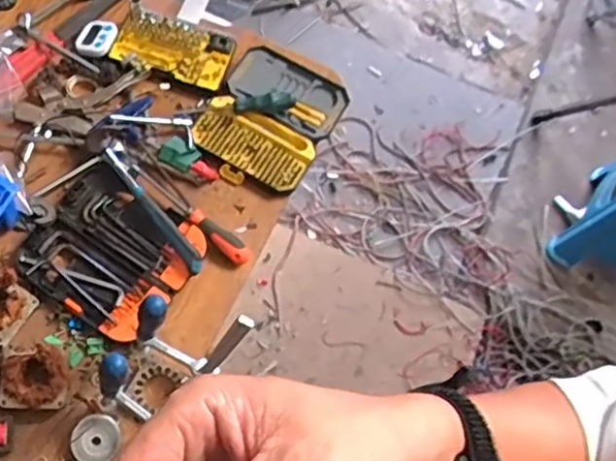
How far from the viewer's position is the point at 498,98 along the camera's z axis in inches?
88.86

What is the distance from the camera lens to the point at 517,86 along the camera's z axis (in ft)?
7.693

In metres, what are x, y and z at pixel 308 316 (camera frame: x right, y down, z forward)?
(-0.006, 0.226, 1.679)

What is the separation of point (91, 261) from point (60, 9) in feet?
1.553

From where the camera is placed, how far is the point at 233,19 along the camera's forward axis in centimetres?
112.5

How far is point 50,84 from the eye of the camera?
3.079ft

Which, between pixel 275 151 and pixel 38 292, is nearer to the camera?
pixel 38 292

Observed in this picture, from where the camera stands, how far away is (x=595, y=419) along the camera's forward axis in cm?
37.5

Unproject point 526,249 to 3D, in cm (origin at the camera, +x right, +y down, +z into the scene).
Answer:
(60.4, 5.6, 197.2)

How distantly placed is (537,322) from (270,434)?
178.3cm

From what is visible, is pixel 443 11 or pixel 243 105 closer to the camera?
pixel 243 105

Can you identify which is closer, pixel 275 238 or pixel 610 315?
pixel 275 238

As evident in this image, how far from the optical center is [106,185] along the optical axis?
0.899m

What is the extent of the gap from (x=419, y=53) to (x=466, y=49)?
0.666 ft

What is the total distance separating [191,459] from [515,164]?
2.026 meters

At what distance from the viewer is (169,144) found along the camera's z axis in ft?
3.060

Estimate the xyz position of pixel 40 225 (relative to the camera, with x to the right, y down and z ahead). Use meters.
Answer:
(-0.375, -0.008, 0.830)

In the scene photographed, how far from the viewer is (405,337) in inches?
67.87

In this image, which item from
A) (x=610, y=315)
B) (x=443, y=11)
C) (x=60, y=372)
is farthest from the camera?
(x=443, y=11)

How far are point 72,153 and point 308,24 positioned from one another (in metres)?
1.509

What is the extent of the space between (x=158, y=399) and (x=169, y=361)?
0.163 feet

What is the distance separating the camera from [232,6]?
1127mm

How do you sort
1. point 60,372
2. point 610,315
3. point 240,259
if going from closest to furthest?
1. point 60,372
2. point 240,259
3. point 610,315
